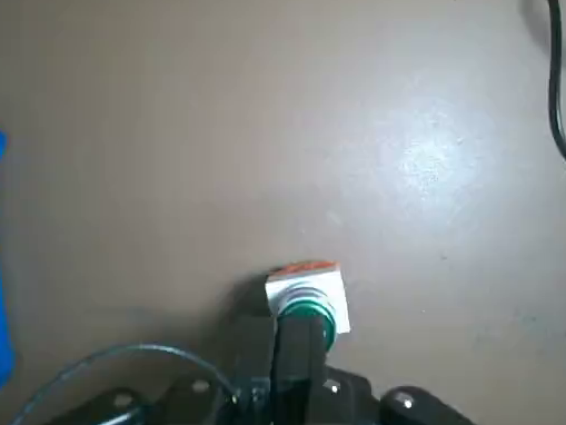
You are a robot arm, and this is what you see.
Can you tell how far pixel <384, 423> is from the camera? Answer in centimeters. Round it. The camera is 10 cm from pixel <384, 423>.
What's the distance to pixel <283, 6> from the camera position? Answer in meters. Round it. Pixel <283, 6> sits about 0.24 m away.
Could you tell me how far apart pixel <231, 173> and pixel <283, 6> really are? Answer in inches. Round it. 4 in
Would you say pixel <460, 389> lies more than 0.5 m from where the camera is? No
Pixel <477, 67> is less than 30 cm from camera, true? Yes
